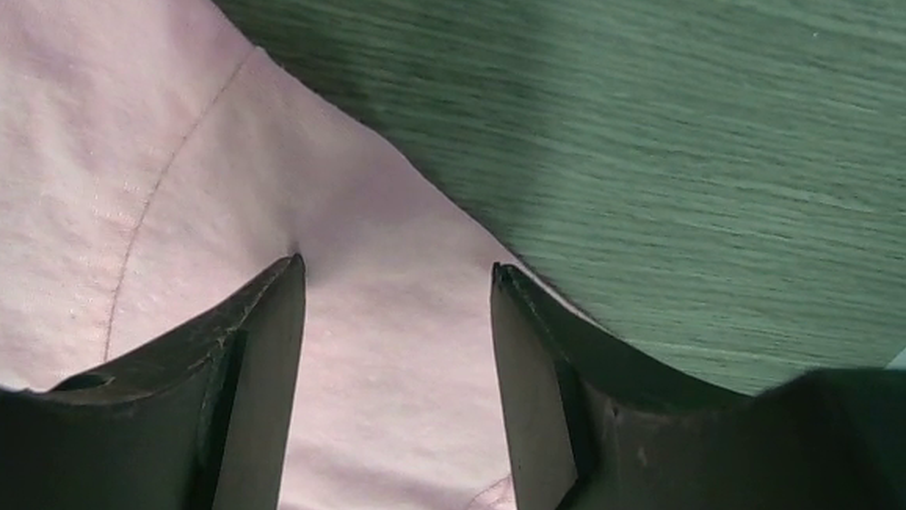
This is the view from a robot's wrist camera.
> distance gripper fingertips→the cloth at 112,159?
That's about 69 millimeters.
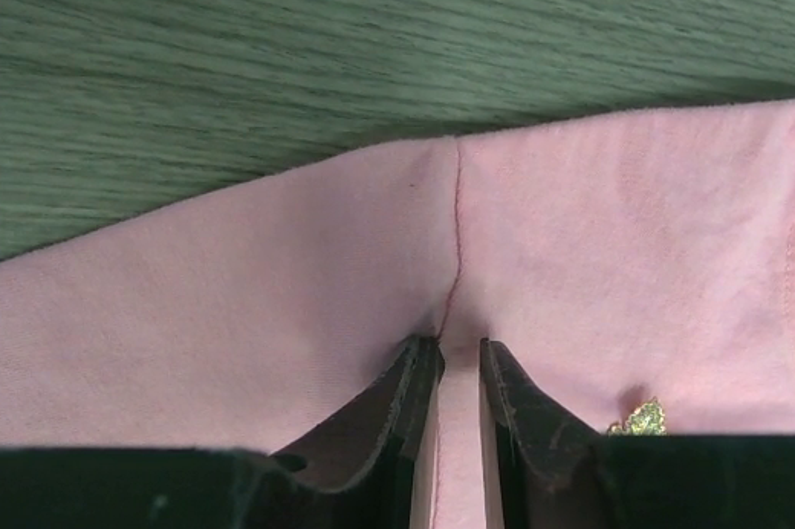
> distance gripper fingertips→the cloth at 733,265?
That's about 87 millimeters.
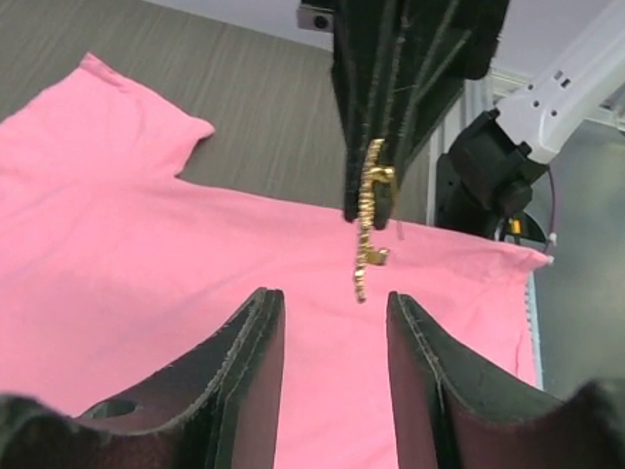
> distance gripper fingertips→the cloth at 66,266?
That's about 435 millimeters.
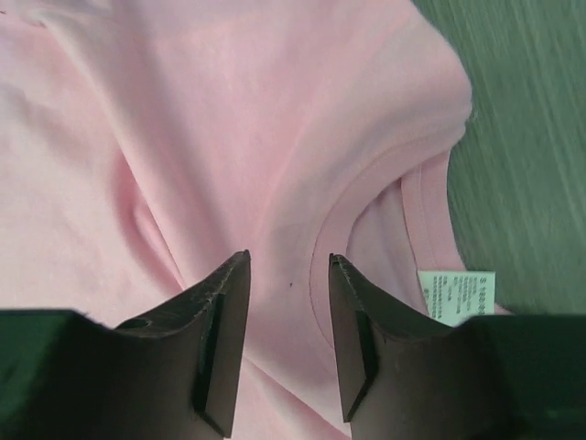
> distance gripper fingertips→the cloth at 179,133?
That's about 94 millimeters.
